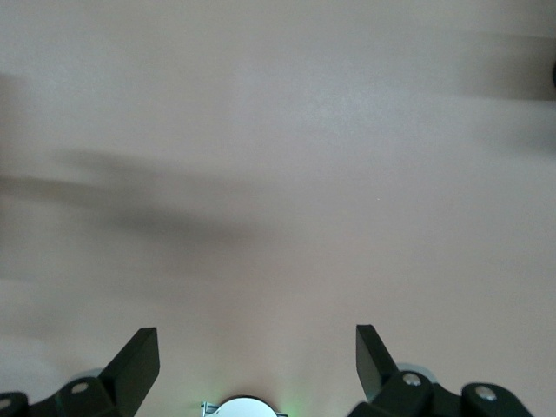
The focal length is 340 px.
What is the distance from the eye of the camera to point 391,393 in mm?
101

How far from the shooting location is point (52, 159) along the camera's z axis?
60.8 centimetres

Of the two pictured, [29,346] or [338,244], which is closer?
[338,244]

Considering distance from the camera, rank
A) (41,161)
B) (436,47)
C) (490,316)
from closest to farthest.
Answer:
(436,47), (41,161), (490,316)

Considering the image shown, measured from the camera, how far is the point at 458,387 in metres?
0.701

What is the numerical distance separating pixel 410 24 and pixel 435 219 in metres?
0.338

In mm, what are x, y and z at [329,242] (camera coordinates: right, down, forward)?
(93, 62, 634)

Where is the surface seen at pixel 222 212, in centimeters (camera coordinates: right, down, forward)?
(-10.6, 0.5, 62.5)

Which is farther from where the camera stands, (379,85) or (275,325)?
(275,325)

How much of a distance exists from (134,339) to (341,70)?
0.541m

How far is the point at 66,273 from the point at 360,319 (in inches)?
23.20

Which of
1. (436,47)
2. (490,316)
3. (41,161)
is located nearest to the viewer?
(436,47)

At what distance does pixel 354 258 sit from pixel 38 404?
22.78 inches

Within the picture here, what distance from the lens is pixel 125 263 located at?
2.138ft

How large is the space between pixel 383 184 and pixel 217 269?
1.150 ft

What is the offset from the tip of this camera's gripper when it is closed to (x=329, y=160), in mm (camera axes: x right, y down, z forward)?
(99, -148, 436)

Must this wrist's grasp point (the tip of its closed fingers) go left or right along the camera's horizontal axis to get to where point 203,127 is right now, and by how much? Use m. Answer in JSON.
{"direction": "left", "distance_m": 0.124}

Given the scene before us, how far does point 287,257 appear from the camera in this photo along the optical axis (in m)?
0.643

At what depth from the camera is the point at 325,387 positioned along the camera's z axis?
707 millimetres

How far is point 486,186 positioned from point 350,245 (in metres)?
0.267

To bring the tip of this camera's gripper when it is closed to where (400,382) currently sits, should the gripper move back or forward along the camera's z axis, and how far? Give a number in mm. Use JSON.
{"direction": "back", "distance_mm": 60}

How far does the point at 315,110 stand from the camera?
58.1 cm

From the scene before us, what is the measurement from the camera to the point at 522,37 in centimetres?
54.8

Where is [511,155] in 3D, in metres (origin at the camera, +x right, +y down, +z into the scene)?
(0.410, -0.096, 0.591)

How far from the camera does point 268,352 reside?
690mm

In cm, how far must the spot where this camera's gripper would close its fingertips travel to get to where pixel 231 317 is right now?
54.0

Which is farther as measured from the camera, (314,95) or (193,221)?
(193,221)
